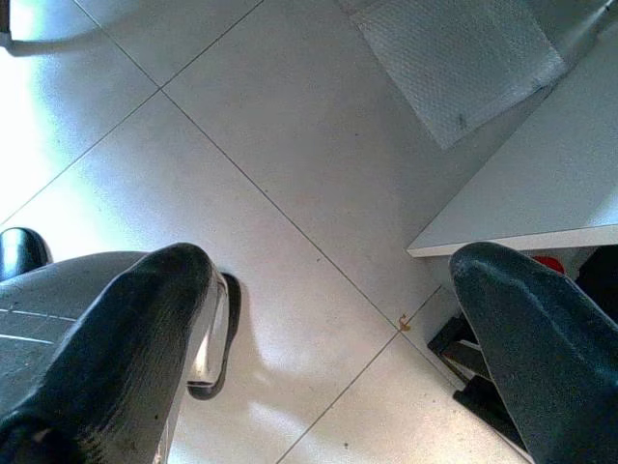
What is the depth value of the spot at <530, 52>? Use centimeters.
70.6
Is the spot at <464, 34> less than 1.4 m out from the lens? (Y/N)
Y
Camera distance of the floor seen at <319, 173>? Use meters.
0.655
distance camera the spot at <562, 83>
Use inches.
27.3
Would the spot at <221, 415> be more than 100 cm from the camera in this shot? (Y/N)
N
